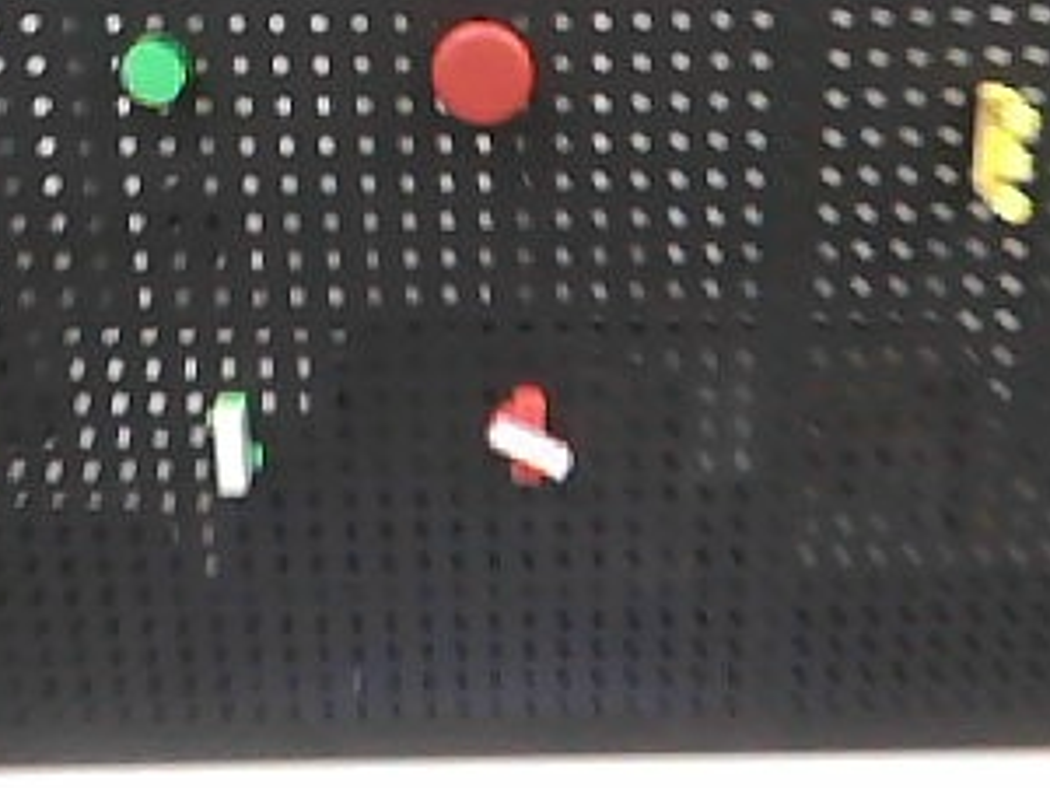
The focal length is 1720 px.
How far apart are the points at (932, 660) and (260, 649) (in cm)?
31.5
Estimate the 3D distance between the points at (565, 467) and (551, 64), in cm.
17.4
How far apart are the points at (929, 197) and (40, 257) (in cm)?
37.0
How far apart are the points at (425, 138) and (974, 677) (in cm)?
36.0
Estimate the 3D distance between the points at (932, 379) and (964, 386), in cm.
1.4
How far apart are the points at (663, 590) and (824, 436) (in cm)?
10.3
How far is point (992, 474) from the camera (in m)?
0.764
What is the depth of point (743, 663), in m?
0.809
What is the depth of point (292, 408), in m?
0.745
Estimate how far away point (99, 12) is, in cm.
67.2
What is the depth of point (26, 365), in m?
0.734
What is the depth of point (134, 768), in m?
0.825
